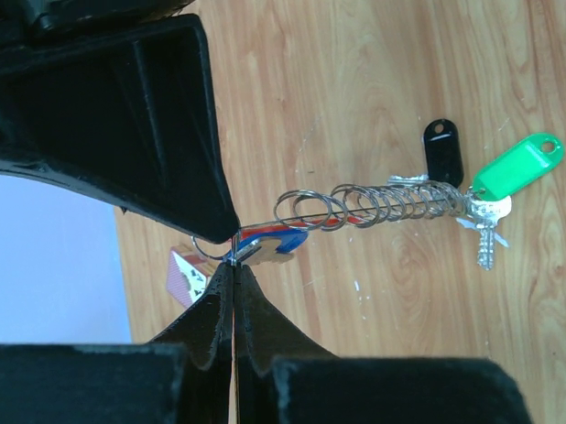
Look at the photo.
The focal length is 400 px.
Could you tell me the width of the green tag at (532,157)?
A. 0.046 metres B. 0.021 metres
B
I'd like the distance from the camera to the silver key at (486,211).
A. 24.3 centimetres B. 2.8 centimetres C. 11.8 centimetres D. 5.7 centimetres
A
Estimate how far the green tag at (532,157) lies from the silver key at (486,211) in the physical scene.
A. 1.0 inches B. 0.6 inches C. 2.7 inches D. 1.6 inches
D
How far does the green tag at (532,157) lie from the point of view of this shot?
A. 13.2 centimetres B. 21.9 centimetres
B
